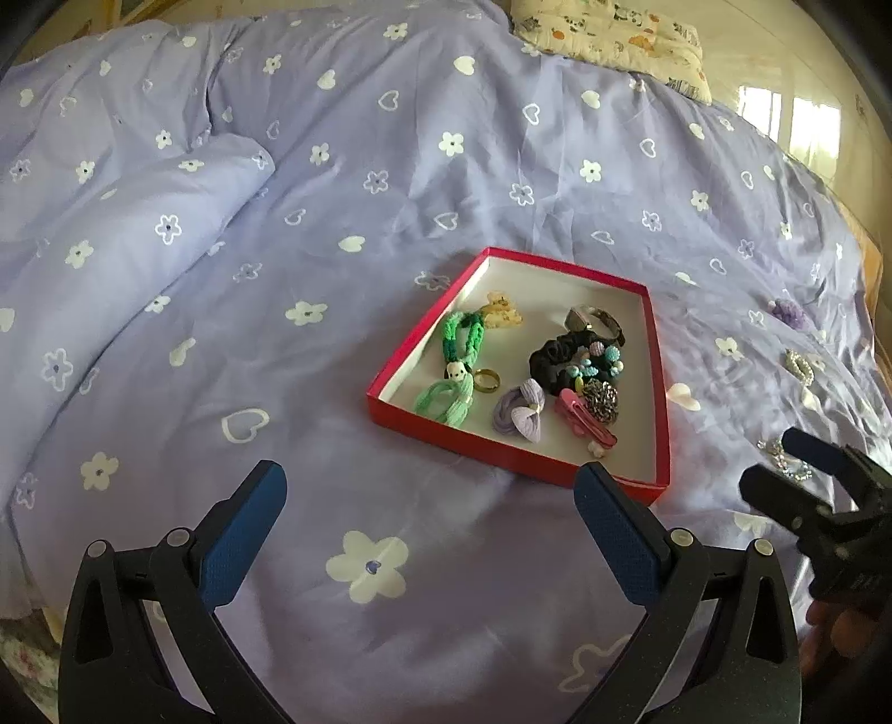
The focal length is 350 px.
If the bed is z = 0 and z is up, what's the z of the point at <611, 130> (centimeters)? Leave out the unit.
21.3

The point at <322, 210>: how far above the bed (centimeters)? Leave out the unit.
3.5

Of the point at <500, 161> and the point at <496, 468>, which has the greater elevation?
point at <500, 161>

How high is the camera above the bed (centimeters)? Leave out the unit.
19.1

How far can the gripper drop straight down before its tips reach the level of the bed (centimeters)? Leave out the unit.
7.7

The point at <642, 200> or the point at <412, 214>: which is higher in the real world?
point at <642, 200>

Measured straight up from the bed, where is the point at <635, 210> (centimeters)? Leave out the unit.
8.0

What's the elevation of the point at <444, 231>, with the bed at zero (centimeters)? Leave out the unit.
1.9

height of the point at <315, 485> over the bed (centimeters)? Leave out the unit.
0.0

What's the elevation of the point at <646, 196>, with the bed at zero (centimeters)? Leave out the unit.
10.9

